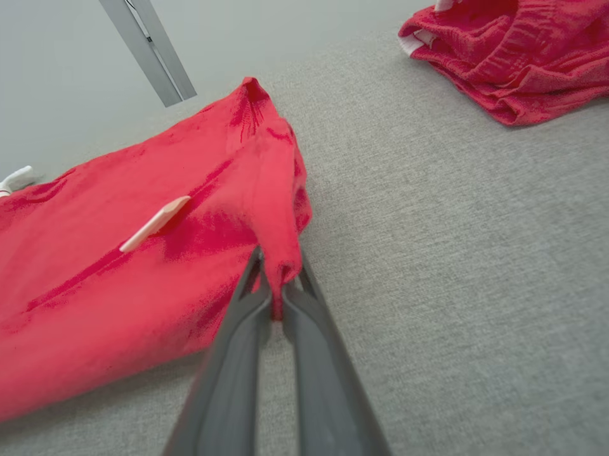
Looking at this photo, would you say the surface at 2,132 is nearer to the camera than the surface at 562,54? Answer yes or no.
No.
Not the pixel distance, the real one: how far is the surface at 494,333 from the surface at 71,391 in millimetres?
About 184 mm, straight-line.
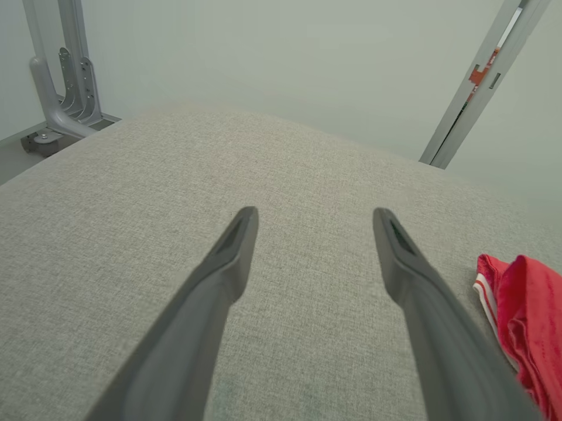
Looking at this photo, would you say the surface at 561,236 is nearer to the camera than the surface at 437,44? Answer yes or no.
Yes.
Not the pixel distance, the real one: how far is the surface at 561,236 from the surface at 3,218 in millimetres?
About 592 mm, straight-line.
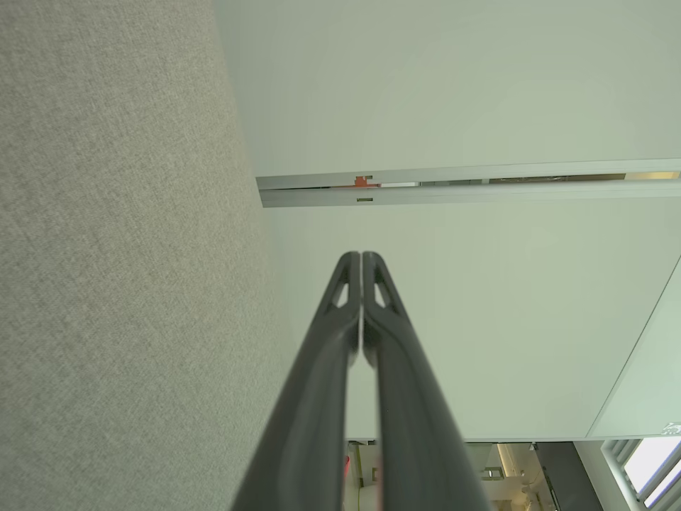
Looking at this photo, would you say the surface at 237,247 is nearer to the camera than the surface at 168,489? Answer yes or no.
No.
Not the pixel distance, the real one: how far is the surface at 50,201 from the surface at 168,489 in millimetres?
About 200 mm, straight-line.
